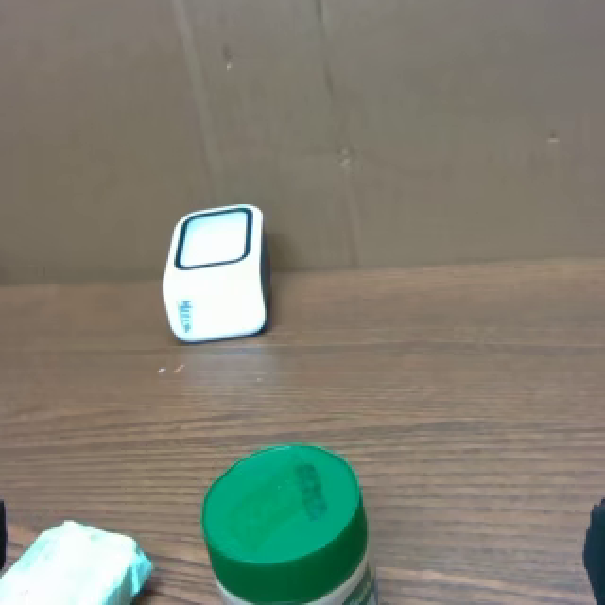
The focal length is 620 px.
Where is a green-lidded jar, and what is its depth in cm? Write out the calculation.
Location: (284, 509)
Endpoints: (213, 561), (368, 538)
Apparent span = sqrt((368 - 213)^2 + (561 - 538)^2) = 157 px
True span: about 6.0 cm
Depth = focal length * true span / apparent span = 620 * 6.0 / 157 = 23.7 cm
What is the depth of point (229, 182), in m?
0.656
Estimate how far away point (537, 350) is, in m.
0.452
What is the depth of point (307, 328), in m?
0.551
